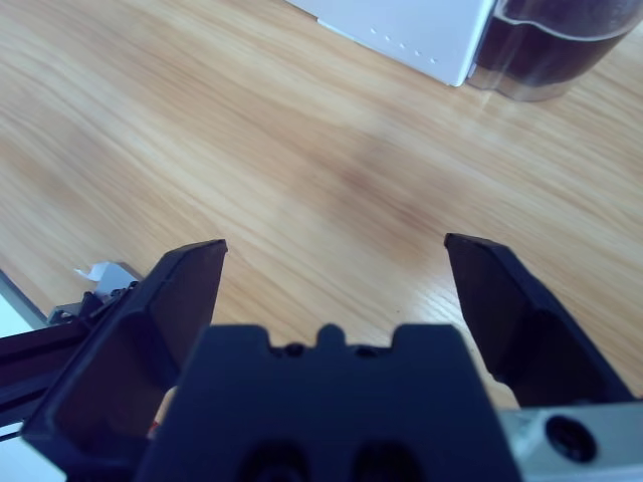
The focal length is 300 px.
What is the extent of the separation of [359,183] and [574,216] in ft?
0.49

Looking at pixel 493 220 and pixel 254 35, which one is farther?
pixel 254 35

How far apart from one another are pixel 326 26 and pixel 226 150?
0.13 m

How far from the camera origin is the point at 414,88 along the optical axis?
224 millimetres

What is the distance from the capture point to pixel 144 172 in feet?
0.92

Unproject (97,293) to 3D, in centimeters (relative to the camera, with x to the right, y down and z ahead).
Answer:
(-22.2, 3.6, 28.3)

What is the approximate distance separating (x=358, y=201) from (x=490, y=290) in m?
0.16

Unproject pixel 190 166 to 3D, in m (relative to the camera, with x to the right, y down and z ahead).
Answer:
(-0.127, -0.081, 0.269)

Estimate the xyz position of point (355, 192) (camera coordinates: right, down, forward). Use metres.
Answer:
(0.020, -0.050, 0.236)

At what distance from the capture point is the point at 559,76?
17.6cm

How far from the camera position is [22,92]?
31.8 cm

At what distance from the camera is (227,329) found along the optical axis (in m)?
0.06

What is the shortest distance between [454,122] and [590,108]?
88mm

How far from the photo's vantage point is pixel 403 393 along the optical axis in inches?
1.82

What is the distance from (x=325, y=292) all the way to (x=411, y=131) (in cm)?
14.2

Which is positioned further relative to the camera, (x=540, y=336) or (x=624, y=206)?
(x=624, y=206)

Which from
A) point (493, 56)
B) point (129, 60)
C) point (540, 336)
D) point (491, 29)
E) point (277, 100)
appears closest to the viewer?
point (540, 336)

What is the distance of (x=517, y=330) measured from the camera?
0.256ft

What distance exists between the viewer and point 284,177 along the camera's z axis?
24.9 centimetres

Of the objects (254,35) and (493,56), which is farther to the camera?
(254,35)

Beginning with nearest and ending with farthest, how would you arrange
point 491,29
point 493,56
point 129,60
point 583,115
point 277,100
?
point 491,29 → point 493,56 → point 583,115 → point 277,100 → point 129,60

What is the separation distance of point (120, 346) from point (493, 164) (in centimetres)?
23.6

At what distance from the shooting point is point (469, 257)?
0.343ft
